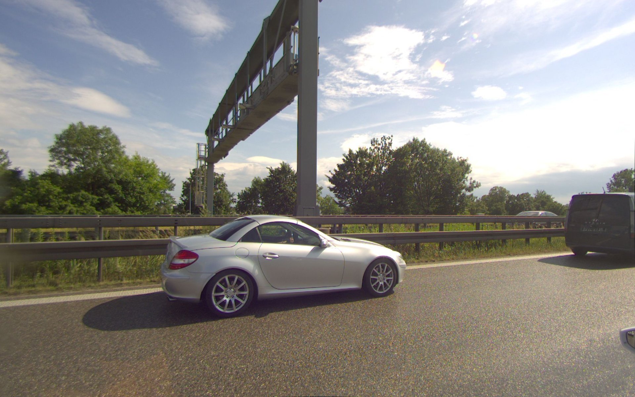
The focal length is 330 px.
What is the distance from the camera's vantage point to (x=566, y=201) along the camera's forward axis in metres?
10.0

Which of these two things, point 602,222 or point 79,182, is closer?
point 602,222

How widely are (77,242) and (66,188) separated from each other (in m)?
30.9

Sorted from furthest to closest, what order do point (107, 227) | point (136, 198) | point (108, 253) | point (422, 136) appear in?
point (422, 136) > point (136, 198) > point (107, 227) > point (108, 253)

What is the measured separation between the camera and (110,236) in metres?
7.07

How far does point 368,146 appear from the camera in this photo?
42724 millimetres

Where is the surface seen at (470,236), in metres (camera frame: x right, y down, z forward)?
(4.72, 1.08, 10.19)

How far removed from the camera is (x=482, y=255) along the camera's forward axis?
9623 millimetres

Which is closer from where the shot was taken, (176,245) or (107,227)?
(176,245)

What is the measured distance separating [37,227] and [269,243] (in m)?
5.69

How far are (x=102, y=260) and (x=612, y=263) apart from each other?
1243 centimetres

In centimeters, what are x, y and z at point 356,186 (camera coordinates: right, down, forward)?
(434, -164, 3923)

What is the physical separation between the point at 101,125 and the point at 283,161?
2011 centimetres

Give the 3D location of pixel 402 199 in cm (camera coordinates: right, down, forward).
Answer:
(1002, -13, 3926)

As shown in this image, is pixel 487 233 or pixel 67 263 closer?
pixel 67 263

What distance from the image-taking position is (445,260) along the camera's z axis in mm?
8466

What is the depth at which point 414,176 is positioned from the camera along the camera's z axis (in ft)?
132

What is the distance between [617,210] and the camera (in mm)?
8911

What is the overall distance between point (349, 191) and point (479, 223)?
27.7 meters

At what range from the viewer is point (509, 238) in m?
12.3

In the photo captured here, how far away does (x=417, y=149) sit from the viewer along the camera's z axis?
40.2 meters

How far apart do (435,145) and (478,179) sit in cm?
933

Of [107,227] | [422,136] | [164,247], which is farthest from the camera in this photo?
[422,136]
